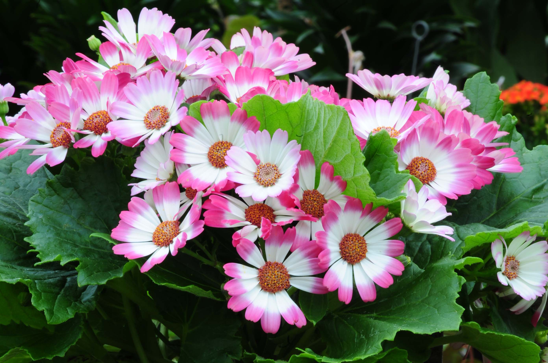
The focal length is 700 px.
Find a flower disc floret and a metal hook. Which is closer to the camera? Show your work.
Flower disc floret: pixel (273, 277), depth ≈ 32.0 cm
Metal hook: pixel (418, 40), depth ≈ 75.7 cm
Comparison: 32.0 < 75.7
Answer: flower disc floret
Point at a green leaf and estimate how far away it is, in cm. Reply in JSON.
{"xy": [319, 138], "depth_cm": 32.8}
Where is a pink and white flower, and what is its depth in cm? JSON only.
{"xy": [250, 215], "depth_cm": 31.8}
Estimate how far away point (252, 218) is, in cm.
31.7
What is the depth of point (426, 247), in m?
0.355
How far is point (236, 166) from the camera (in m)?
0.313
